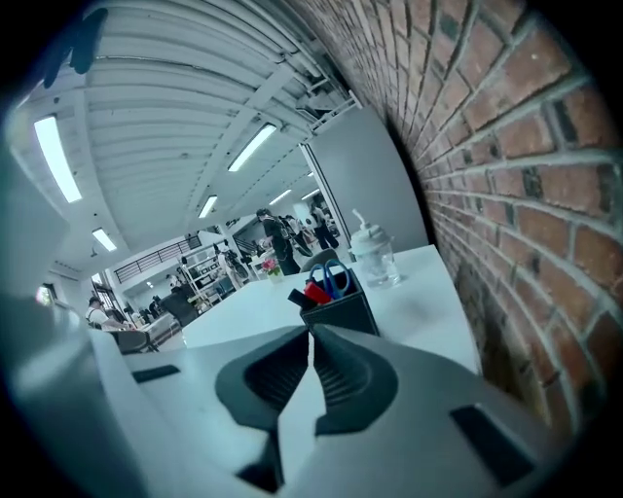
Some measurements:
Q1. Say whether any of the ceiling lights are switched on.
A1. Yes, several ceiling lights are on.

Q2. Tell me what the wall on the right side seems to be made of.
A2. Brick

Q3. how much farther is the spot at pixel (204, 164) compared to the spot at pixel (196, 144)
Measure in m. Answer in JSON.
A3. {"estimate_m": 0.59}

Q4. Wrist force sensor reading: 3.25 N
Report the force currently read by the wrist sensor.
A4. 3.25 N

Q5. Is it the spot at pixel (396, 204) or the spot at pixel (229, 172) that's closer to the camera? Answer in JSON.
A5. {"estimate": "spot at pixel (396, 204)"}

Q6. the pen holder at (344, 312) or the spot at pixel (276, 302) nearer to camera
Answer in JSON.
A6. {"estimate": "pen holder at (344, 312)"}

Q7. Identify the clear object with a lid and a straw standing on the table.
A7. It is a drinking cup.

